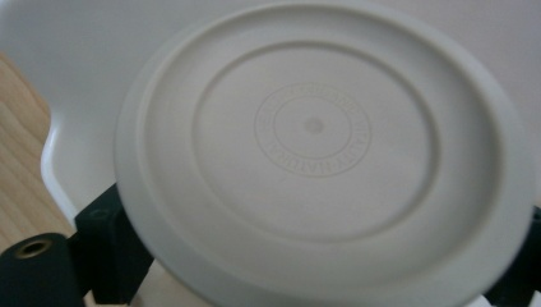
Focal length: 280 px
How far apart, point to point, are the surface at (27, 91) and the surface at (21, 204) (centimetres)? Tell me briefly. From the surface at (27, 91) to the surface at (21, 204) it is 8.5 centimeters.
Does the surface at (56, 39) sit beyond the 5.4 centimeters mark from the camera? yes
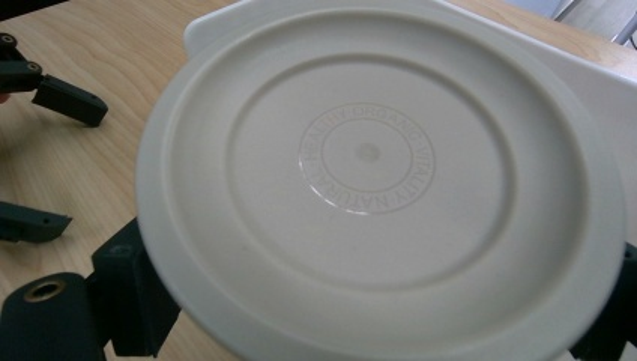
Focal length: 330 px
How far apart, point to point, are the surface at (525, 101) and the surface at (173, 72) (centimetres)? Tell me briefly. From the surface at (525, 101) to the surface at (173, 72) it is 28.5 centimeters.
Does the surface at (525, 101) sit beyond the 4 centimeters mark from the camera? yes
